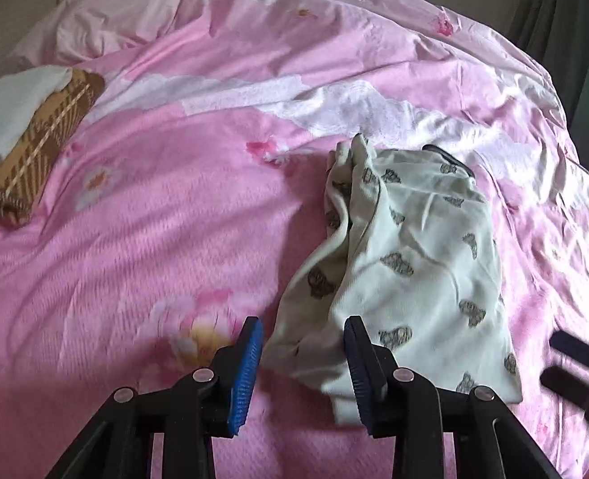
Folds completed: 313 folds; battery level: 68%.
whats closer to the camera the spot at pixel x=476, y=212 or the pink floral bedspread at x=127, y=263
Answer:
The pink floral bedspread at x=127, y=263
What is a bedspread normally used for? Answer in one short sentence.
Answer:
It is used to cover a bed.
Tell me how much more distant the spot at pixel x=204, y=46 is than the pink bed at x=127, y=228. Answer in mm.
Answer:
221 mm
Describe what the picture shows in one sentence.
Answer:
A pale cloth item with a dark printed pattern lies loosely folded on pink and white floral bedding, with black gripper fingers in the foreground.
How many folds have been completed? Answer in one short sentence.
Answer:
313 folds have been completed.
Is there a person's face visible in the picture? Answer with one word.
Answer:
No
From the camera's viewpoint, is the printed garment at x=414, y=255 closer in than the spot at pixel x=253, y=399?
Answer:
No
